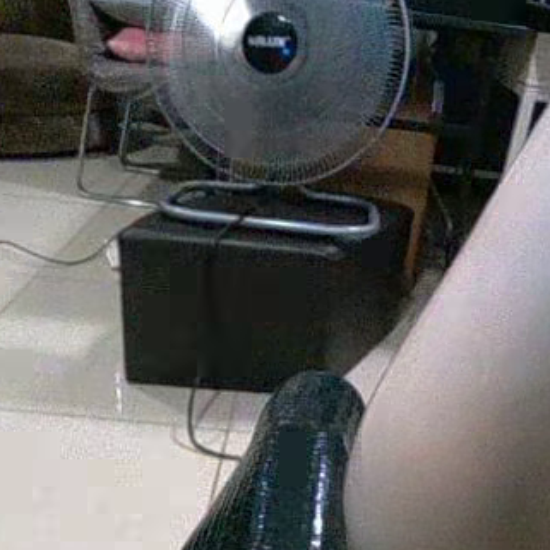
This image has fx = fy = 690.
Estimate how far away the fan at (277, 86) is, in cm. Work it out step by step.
True size ~ 39.0 cm
Endpoints: (156, 86), (403, 86)
Apparent size = 403 - 156 = 247 px
Depth = focal length * true size / apparent size = 690 * 39.0 / 247 = 108.9 cm
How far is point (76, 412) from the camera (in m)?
1.120
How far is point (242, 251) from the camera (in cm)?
110.1
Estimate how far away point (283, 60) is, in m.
1.057
